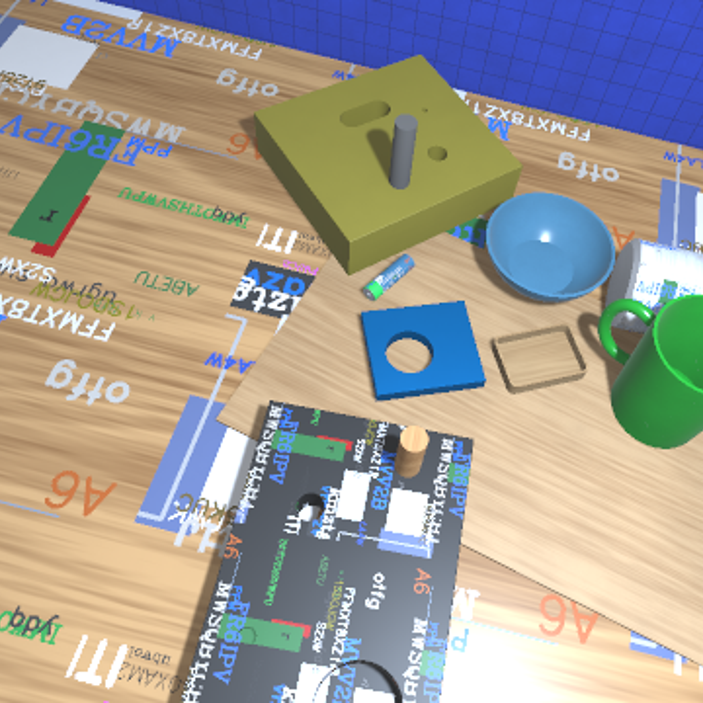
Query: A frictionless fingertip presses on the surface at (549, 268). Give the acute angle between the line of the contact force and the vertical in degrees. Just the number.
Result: 0
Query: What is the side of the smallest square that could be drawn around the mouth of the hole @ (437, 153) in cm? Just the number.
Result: 2
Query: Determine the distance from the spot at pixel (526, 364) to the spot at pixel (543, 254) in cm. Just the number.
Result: 11
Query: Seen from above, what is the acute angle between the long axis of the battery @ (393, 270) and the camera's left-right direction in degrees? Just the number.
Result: 46
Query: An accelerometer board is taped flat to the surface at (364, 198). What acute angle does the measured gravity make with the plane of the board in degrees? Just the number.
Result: 90
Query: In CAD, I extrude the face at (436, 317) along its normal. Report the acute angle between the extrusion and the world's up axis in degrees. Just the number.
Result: 0
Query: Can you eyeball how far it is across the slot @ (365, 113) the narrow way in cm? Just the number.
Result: 2
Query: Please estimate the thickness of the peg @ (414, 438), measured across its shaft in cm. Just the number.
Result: 2
